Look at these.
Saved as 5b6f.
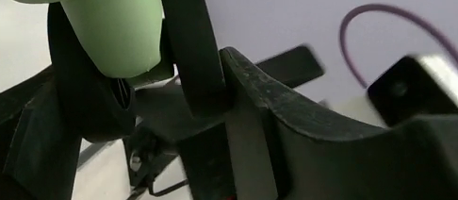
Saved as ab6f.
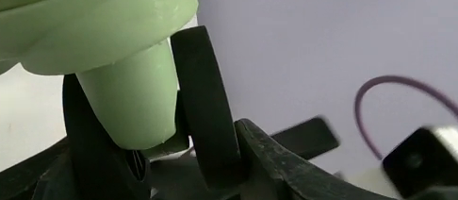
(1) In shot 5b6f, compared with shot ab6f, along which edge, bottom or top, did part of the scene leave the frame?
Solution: Top
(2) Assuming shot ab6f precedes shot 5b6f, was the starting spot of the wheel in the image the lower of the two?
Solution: Yes
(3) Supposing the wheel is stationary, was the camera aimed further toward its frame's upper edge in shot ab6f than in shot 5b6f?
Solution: Yes
